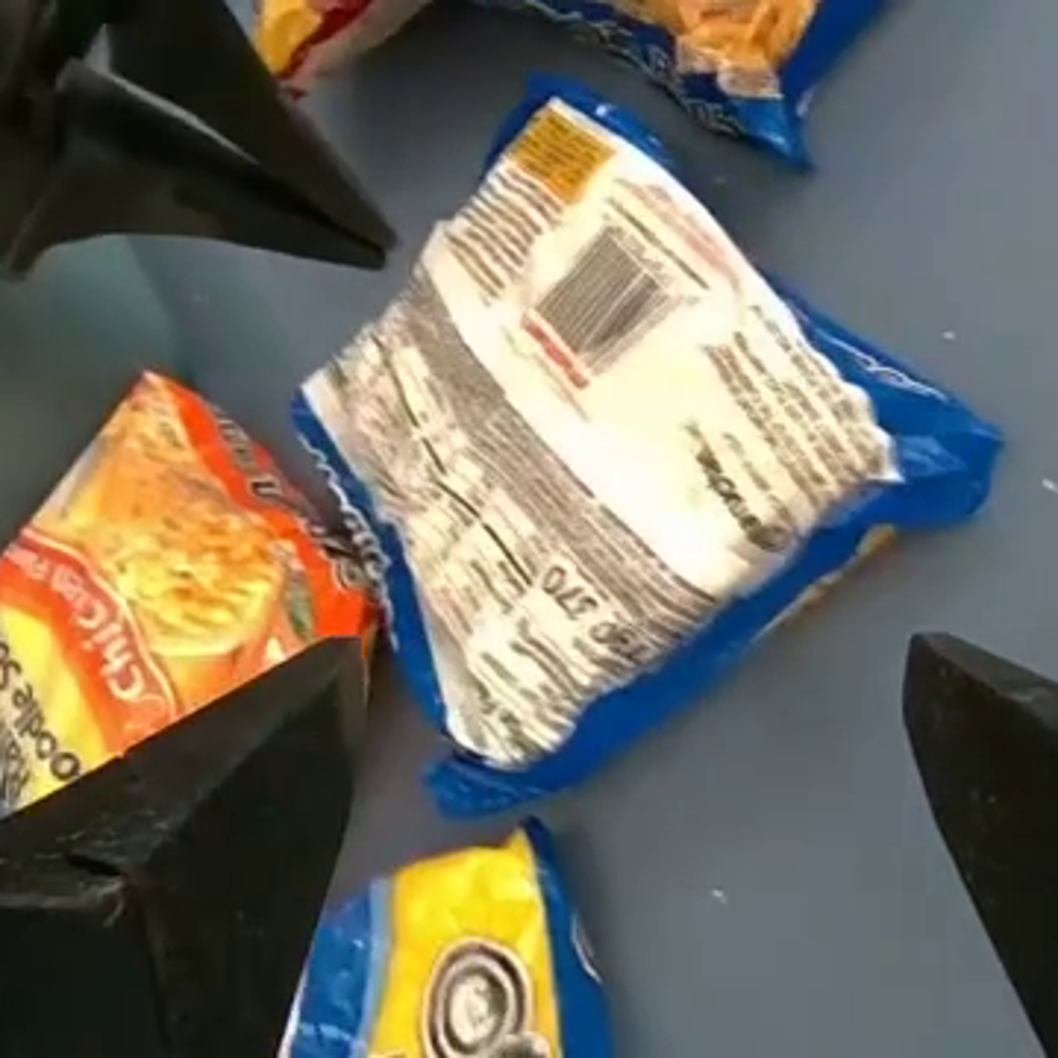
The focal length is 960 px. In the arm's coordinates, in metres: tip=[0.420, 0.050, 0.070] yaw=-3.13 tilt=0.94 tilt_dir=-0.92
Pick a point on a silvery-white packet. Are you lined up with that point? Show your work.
Silvery-white packet: at (618, 442)
Going straight down, the gripper lands at: (881, 740)
Error right in the image ≈ -0.028 m
Error up in the image ≈ 0.050 m
Image right, in the arm's axes = (cos(yaw), sin(yaw)) = (cos(-3.13), sin(-3.13)) = (-1.000, -0.012)
Image up, in the arm's axes = (-sin(yaw), cos(yaw)) = (0.012, -1.000)
Move = error right × image right + error up × image up = -0.028 × (-1.000, -0.012) + 0.050 × (0.012, -1.000) = (0.029, -0.050) m
Target = tip + move = (0.420, 0.050) + (0.029, -0.050) = (0.449, 0.000) m
Distance to move = √(0.029² + (-0.050)²) = 0.058 m
Lined up (within 0.02 m)? 0.058 ≥ 0.02, so no
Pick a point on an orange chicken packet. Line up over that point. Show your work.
Orange chicken packet: at (151, 601)
Going straight down, the gripper lands at: (881, 740)
Error right in the image ≈ -0.154 m
Error up in the image ≈ 0.040 m
Image right, in the arm's axes = (cos(yaw), sin(yaw)) = (cos(-3.13), sin(-3.13)) = (-1.000, -0.012)
Image up, in the arm's axes = (-sin(yaw), cos(yaw)) = (0.012, -1.000)
Move = error right × image right + error up × image up = -0.154 × (-1.000, -0.012) + 0.040 × (0.012, -1.000) = (0.154, -0.038) m
Target = tip + move = (0.420, 0.050) + (0.154, -0.038) = (0.574, 0.012) m
Distance to move = √(0.154² + (-0.038)²) = 0.159 m
Lined up before moving (within 0.02 m)? 0.159 ≥ 0.02, so no
